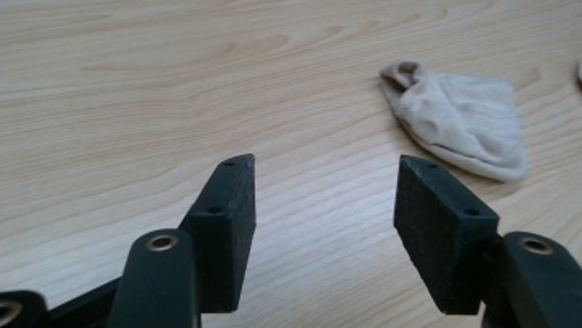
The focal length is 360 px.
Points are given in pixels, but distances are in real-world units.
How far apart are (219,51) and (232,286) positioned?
0.208 m

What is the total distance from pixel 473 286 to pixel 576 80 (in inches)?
11.84

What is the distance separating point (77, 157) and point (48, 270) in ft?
0.197

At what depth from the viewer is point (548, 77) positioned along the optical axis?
28.3 cm

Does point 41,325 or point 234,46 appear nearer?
point 41,325

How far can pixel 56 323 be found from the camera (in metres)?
0.061

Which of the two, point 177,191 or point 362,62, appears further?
point 362,62

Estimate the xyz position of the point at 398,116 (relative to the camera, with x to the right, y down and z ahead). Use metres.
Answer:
(0.067, -0.030, 0.223)

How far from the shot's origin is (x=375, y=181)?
19.7 cm

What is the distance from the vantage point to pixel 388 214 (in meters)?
0.184

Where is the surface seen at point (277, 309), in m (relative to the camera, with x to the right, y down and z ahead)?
(-0.006, 0.061, 0.149)

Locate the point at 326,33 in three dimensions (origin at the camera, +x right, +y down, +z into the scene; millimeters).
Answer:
(28, -104, 282)

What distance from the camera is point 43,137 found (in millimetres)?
187

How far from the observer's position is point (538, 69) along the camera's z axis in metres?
0.289

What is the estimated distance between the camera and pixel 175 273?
0.199ft

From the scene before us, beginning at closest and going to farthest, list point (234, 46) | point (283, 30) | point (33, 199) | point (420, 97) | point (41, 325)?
1. point (41, 325)
2. point (33, 199)
3. point (420, 97)
4. point (234, 46)
5. point (283, 30)

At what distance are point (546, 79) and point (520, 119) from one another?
6.8 centimetres

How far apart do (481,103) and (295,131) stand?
0.389 feet

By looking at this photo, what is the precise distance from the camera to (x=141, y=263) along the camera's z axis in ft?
0.207

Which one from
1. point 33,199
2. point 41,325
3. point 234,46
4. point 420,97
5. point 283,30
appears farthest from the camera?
point 283,30

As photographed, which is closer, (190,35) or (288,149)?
(288,149)

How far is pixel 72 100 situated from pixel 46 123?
0.068ft

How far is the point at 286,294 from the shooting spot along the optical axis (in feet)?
0.502
